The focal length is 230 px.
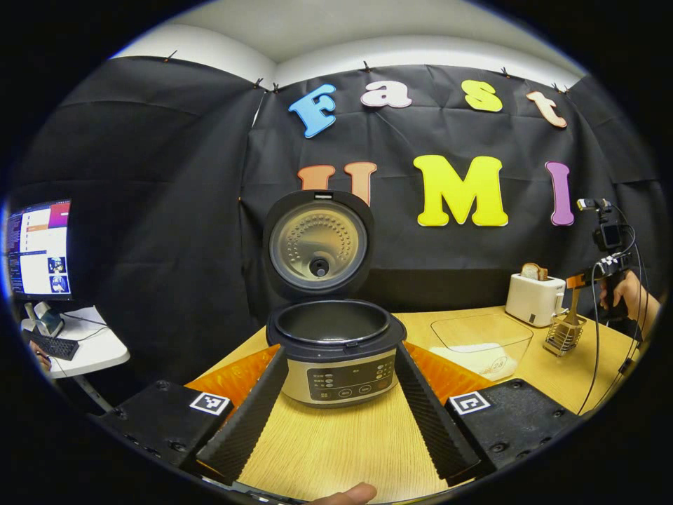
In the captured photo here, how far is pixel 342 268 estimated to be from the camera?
18.03 inches

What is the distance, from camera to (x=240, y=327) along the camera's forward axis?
868 millimetres

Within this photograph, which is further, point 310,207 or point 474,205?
point 474,205

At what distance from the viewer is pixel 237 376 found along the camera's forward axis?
94 millimetres

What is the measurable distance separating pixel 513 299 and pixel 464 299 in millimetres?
189

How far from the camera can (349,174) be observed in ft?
2.65

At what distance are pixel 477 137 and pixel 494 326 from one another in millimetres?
746

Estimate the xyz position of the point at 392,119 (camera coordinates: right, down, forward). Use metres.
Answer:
(0.219, -0.609, 0.723)

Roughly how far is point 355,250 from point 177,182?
779 millimetres

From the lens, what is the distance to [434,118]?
0.66 metres

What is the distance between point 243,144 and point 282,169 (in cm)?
29.1

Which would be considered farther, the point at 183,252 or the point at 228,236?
the point at 228,236

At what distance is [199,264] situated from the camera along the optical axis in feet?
2.49

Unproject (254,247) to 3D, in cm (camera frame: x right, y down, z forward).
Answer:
(-34.6, -2.2, 89.4)

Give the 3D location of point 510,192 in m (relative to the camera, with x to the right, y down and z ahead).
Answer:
(0.594, -0.239, 0.567)

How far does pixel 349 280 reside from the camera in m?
0.46

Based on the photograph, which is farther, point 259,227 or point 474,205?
point 259,227

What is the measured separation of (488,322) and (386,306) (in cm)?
37.4

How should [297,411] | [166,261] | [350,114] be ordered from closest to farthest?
[297,411] < [166,261] < [350,114]

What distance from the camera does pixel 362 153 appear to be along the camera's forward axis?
0.79 m

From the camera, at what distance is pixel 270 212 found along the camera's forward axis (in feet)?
1.23

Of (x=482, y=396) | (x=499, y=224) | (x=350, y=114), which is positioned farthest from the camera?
(x=350, y=114)

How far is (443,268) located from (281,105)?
1172mm
